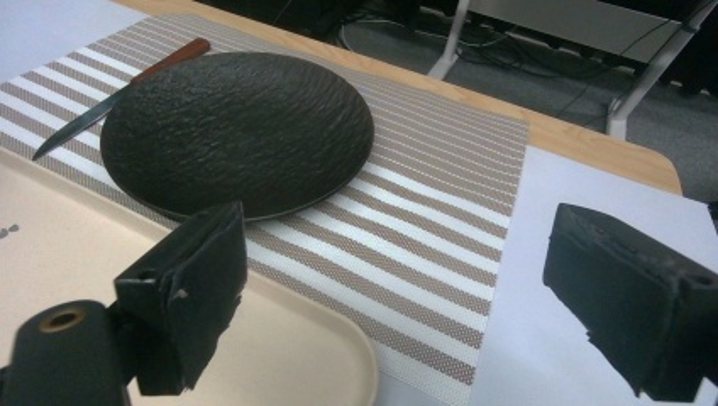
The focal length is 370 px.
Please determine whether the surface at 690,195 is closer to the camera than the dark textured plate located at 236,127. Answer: no
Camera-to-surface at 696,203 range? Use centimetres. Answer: 32.4 cm
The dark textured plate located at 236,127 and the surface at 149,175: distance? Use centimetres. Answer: 8.1 cm
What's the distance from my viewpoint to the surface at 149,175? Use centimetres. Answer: 25.9 cm
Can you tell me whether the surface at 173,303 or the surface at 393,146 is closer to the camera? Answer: the surface at 173,303
